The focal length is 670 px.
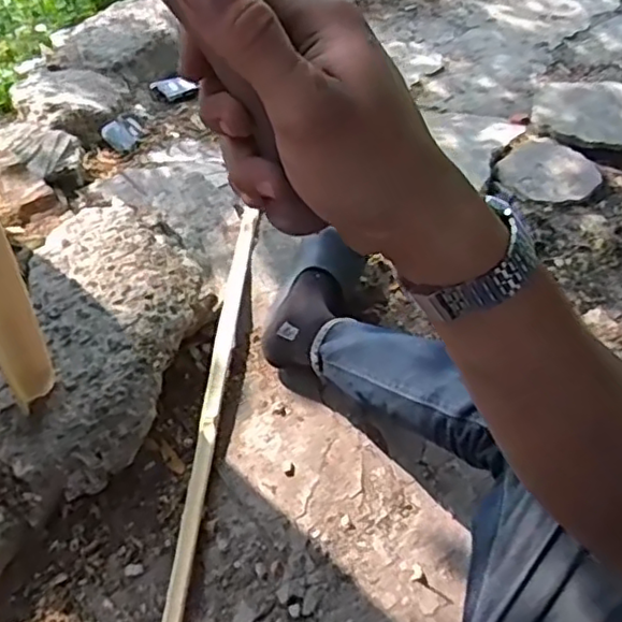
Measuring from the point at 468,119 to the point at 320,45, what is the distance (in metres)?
1.418

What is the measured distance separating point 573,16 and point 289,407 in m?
1.558

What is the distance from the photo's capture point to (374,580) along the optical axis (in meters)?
0.948

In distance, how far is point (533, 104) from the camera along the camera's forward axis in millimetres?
1558

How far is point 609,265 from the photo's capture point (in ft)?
4.155

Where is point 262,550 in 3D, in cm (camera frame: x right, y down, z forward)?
(-6.5, 32.1, 95.8)

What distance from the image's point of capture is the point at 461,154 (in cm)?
144.7

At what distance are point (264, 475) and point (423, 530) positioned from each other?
239 millimetres

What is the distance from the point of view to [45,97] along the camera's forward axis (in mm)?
1401

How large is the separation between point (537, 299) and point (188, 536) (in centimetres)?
79.0

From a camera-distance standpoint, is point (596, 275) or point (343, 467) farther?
point (596, 275)

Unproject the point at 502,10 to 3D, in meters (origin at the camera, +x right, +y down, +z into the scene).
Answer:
(0.570, -0.897, 1.911)

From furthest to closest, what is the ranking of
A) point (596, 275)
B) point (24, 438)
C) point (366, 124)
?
point (596, 275)
point (24, 438)
point (366, 124)

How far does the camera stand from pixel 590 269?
1.243 m

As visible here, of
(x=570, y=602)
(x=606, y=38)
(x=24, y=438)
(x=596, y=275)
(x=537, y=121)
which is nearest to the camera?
(x=570, y=602)

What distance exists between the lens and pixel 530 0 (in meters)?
1.985

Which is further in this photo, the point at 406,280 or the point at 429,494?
the point at 429,494

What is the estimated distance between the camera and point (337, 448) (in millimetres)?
1031

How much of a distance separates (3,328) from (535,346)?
1.964 feet

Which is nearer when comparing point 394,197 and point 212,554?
point 394,197

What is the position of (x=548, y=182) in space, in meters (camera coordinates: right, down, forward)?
(0.489, -0.268, 1.357)

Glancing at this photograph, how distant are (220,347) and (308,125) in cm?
88.7

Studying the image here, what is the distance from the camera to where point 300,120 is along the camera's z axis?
226 millimetres
